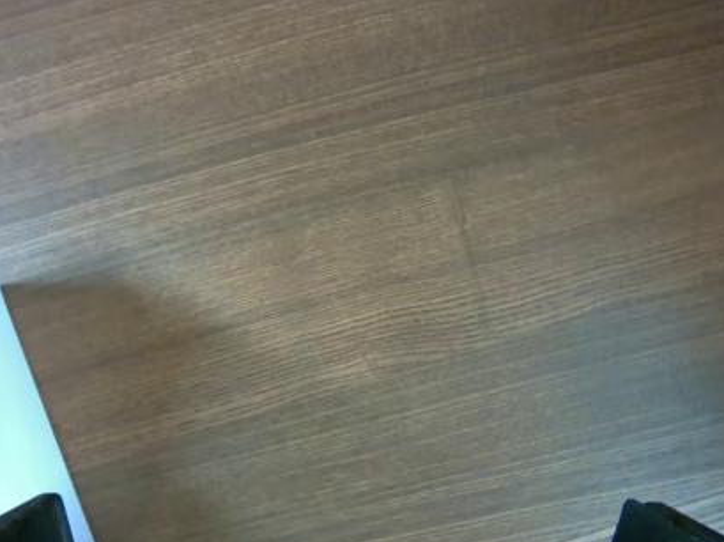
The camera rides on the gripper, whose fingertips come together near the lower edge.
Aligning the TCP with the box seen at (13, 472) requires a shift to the left.
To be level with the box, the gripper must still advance 5.8 in.
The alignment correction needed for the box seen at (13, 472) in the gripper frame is 6.7 in left and 4.5 in down.
